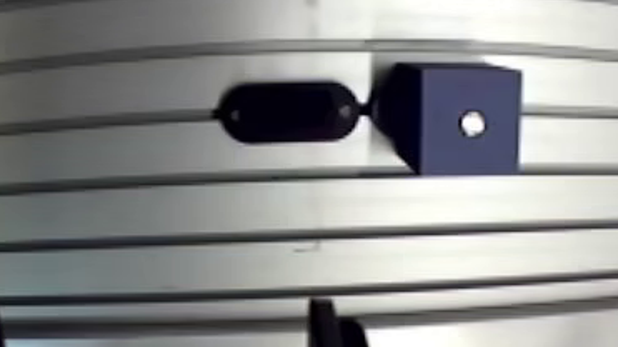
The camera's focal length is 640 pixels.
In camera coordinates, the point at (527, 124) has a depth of 50.7 cm.
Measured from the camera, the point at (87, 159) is 48.3 cm away.
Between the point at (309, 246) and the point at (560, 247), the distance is 22.6 cm.
